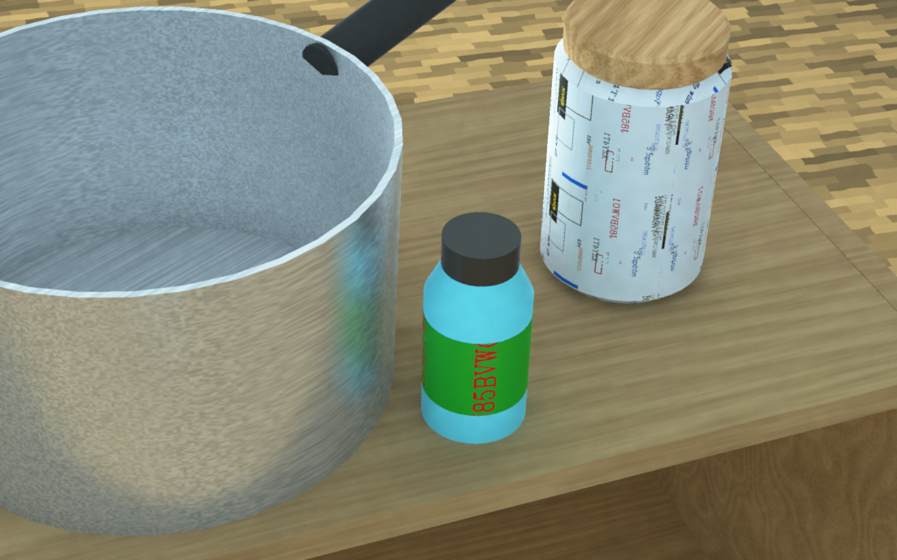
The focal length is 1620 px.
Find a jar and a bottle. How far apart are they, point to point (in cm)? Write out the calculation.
Jar: at (634, 145), depth ≈ 66.0 cm
Bottle: at (476, 331), depth ≈ 60.8 cm
Gap in the image plane ≈ 9.9 cm
Depth gap = 66.0 - 60.8 = 5.2 cm
Straight-line distance = sqrt(gap in the image plane^2 + depth gap^2) = sqrt(9.9^2 + 5.2^2) = 11.2 cm
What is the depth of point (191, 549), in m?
0.59
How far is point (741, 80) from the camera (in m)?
3.28
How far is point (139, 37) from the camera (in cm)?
68.8
